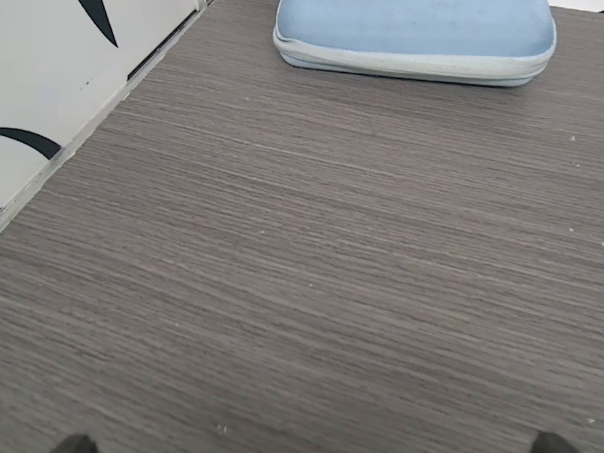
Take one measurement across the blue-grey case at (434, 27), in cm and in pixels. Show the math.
True size ≈ 17.4 cm
Opposite edges: (275, 17), (557, 35)
Size in pixels = √((557 - 275)² + (35 - 17)²) = 283 px
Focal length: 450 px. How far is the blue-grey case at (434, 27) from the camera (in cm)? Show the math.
Depth = focal length × true size / size in pixels = 450 × 17.4 / 283 = 27.7 cm
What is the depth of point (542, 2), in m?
0.279
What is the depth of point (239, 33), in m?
0.353
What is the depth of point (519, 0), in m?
0.280
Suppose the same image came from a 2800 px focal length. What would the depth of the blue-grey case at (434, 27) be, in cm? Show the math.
Depth = focal length × true size / size in pixels = 2800 × 17.4 / 283 = 172.2 cm
